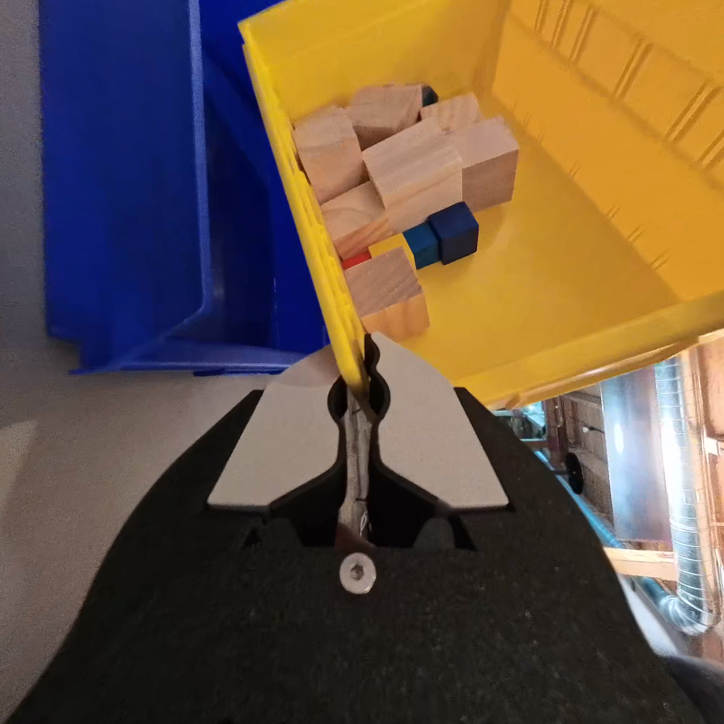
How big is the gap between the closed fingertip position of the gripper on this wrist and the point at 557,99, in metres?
0.235

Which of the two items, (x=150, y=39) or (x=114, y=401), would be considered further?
(x=114, y=401)

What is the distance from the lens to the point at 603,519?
4.540m

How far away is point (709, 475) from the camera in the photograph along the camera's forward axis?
294.5 centimetres

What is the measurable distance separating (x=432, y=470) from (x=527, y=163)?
26.6cm

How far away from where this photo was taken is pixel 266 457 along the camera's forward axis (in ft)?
0.240

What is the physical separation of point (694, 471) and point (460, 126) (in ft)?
12.737

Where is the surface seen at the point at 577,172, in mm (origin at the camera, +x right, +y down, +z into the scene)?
(154, -136, 217)

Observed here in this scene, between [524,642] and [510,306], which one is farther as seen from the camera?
[510,306]

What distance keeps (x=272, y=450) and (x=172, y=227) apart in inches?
3.14

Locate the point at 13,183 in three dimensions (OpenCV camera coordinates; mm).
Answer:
(-149, -77, 130)

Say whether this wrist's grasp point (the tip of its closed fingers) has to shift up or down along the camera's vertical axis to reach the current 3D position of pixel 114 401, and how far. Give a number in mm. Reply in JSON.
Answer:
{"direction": "down", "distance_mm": 30}

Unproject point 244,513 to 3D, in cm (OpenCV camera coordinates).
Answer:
(-2.4, 3.1, 6.2)

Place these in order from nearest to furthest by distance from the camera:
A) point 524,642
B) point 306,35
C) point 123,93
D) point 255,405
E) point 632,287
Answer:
point 524,642 → point 255,405 → point 123,93 → point 632,287 → point 306,35

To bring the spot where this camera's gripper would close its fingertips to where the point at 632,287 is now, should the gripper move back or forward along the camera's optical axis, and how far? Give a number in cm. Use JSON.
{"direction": "forward", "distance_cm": 4.6}

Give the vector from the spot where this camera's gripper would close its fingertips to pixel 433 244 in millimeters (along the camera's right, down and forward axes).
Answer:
(50, -69, 62)

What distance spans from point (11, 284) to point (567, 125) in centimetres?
33.1

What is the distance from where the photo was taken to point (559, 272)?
202 millimetres

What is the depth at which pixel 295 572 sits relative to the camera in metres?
0.049

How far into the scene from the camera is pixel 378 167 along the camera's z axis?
195 mm

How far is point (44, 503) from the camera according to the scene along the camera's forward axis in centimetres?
13.0

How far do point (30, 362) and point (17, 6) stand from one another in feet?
0.527

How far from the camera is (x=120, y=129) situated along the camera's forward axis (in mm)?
112

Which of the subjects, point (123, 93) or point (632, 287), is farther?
point (632, 287)

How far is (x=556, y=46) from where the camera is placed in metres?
0.205

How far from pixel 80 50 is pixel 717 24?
279 millimetres

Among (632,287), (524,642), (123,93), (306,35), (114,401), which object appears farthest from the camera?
(306,35)
